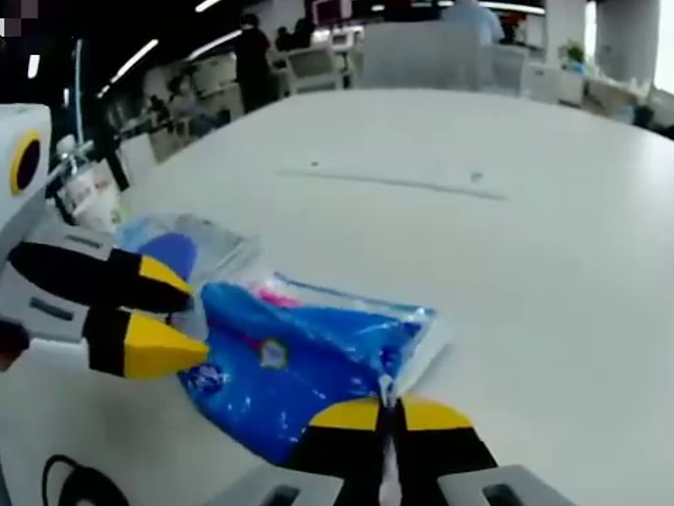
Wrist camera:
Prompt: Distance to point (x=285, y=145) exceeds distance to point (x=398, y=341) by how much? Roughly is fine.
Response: 13 in.

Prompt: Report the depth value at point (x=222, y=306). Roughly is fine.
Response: 6 in.

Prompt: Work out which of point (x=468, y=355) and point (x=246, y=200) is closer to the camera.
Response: Point (x=468, y=355).

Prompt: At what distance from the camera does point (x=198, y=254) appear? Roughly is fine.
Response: 10 in.

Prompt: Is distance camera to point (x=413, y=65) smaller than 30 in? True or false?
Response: False.

